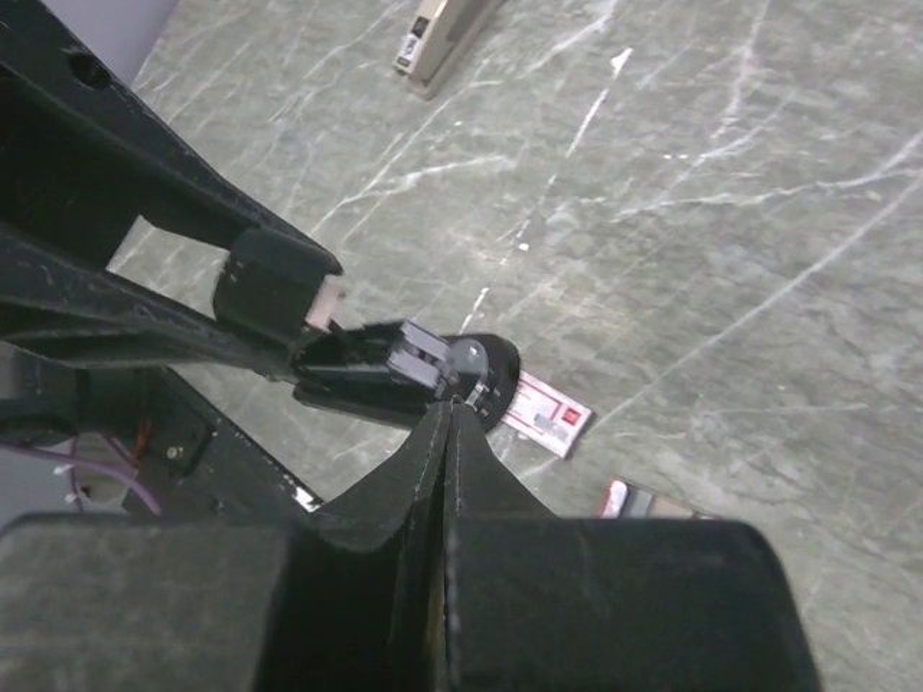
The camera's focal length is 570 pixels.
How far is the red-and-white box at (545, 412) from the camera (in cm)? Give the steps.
True size: about 3.6 cm
Edge pixels: (531, 437), (557, 393)
Size in the image = sqrt((557 - 531)^2 + (437 - 393)^2) = 51 px
Depth = focal length * true size / size in the image = 570 * 3.6 / 51 = 40.2 cm
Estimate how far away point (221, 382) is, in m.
0.514
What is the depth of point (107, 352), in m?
0.172
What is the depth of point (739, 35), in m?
0.405
